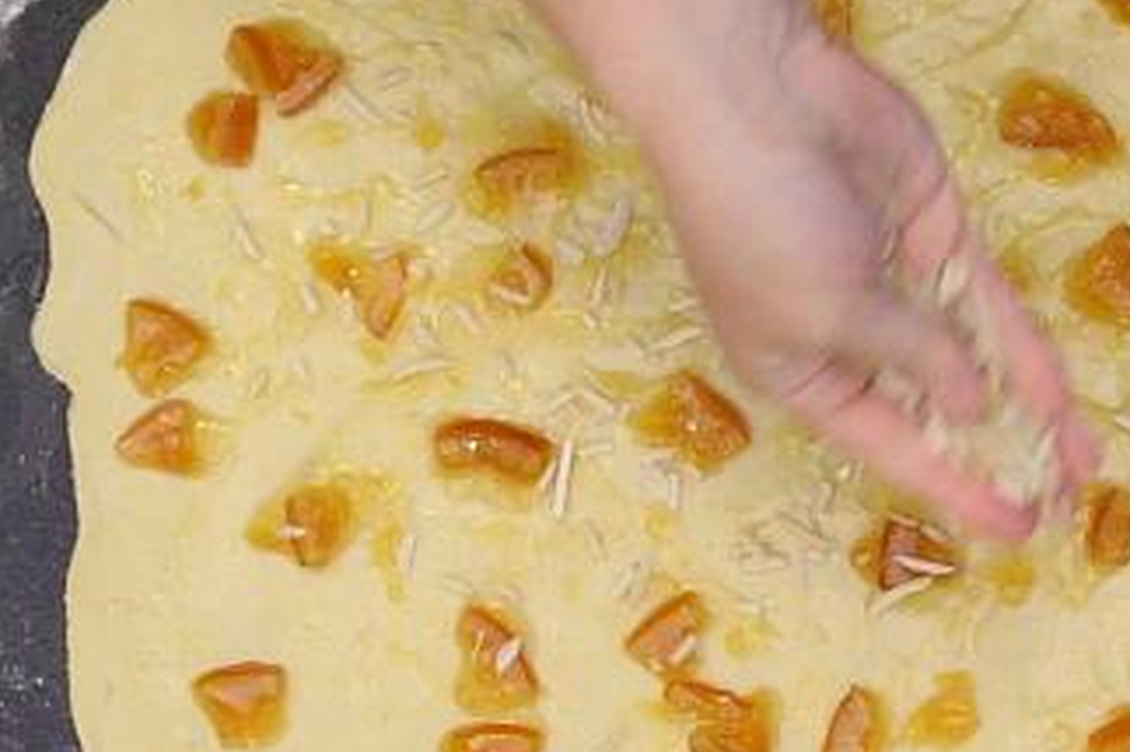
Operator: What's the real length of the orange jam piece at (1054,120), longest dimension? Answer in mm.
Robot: Probably 40 mm.
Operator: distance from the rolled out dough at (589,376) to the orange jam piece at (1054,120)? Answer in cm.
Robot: About 17.1 cm, straight-line.
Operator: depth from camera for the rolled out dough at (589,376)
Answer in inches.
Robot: I'd estimate 44.2 in.
